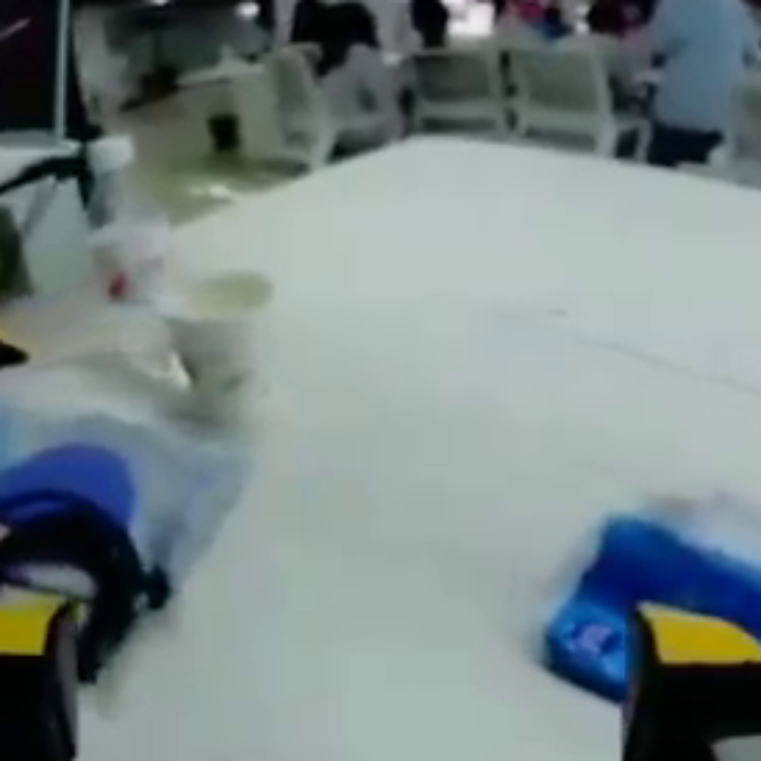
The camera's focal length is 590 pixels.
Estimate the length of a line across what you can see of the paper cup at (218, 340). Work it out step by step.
True size ≈ 9.4 cm
Edges: (218, 276), (218, 420)
Apparent size = 420 - 276 = 144 px
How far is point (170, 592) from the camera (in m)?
0.24
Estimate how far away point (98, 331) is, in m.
0.51
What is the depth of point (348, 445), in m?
0.35
